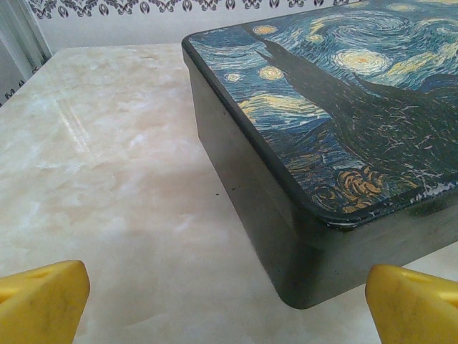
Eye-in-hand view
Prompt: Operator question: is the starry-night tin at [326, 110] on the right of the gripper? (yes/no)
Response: yes

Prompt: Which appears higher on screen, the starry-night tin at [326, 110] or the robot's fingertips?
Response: the starry-night tin at [326, 110]

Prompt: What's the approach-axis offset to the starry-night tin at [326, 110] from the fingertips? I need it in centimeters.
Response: 6.2

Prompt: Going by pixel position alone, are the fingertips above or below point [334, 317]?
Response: above

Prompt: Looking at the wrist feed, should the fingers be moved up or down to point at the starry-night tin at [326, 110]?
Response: up

